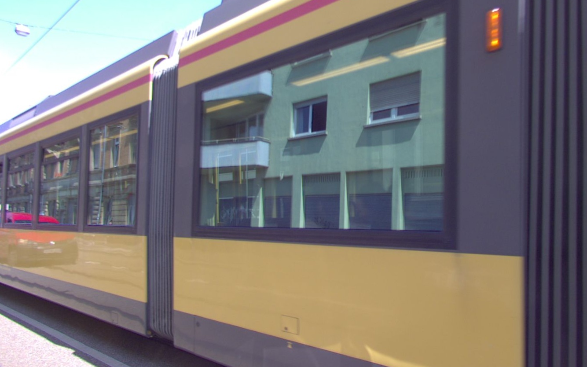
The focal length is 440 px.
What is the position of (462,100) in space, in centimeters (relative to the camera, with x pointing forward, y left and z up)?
(440, -170, 81)

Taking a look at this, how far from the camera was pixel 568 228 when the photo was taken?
70.1 inches

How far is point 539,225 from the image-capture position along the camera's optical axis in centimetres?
183

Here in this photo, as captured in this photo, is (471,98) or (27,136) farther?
(27,136)

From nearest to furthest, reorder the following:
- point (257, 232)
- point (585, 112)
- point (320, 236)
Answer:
point (585, 112) → point (320, 236) → point (257, 232)

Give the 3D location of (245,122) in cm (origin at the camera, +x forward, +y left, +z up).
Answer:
(334, 36, 44)

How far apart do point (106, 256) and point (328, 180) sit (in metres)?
2.59

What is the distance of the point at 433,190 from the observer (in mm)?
2399

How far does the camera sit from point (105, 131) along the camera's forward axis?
4865 mm

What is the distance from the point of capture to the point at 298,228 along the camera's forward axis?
2828mm

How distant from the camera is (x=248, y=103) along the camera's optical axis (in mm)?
3268

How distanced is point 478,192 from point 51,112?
242 inches

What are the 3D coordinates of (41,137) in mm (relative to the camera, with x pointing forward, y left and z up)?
(6619, 3684, 643)

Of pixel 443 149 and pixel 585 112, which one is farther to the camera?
pixel 443 149

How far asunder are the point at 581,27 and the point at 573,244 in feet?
2.88

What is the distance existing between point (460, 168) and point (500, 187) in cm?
49

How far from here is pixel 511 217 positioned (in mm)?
2061

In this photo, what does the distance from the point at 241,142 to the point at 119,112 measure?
2.14m

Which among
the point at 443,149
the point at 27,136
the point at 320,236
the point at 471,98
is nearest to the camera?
the point at 443,149

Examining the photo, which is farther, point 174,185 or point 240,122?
point 174,185

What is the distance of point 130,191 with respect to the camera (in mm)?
8926

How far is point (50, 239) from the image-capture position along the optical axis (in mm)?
6106

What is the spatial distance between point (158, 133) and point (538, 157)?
381 centimetres
